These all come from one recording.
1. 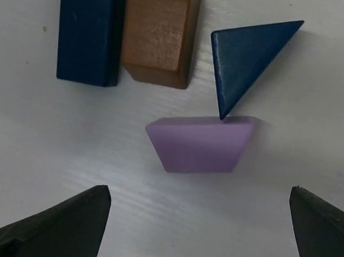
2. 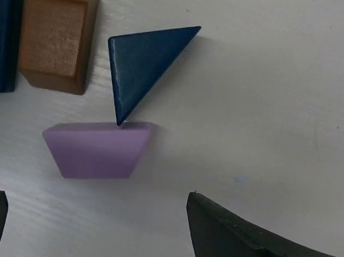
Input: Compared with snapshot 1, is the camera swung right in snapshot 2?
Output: Yes
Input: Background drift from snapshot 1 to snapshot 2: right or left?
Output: Left
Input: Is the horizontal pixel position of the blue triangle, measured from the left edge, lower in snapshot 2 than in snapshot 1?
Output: Yes
